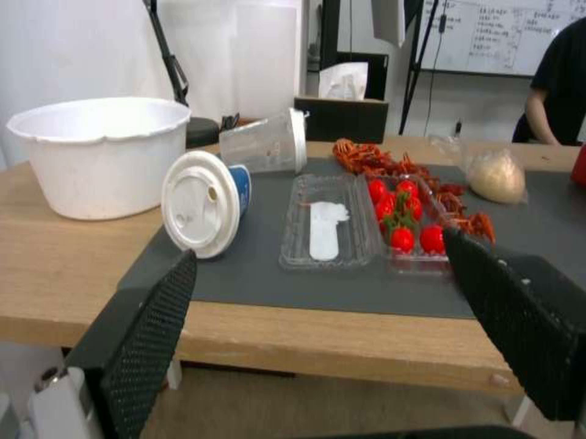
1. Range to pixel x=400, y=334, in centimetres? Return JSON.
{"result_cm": 27}
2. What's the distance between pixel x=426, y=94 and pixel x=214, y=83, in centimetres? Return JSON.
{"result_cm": 244}
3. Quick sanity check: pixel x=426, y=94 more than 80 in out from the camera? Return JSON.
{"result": true}
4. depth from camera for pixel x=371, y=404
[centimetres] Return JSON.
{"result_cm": 113}
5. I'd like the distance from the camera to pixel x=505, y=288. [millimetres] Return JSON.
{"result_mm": 86}
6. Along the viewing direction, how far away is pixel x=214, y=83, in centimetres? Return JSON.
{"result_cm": 83}
